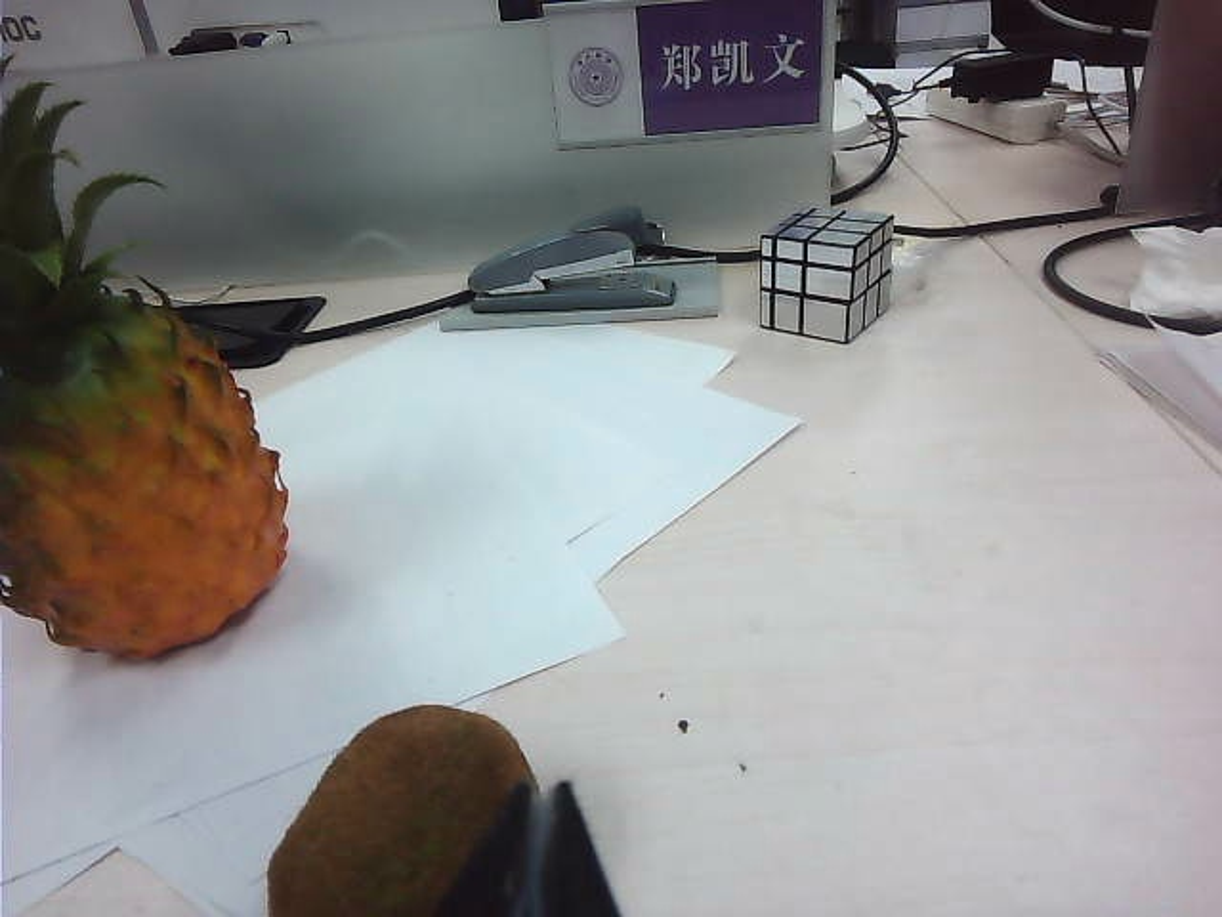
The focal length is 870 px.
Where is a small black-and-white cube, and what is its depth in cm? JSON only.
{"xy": [825, 258], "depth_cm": 48.2}
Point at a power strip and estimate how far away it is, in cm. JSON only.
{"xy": [1024, 119], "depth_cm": 80.9}
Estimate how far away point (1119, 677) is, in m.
0.279
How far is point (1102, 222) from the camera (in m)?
0.624
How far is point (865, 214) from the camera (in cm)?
51.0
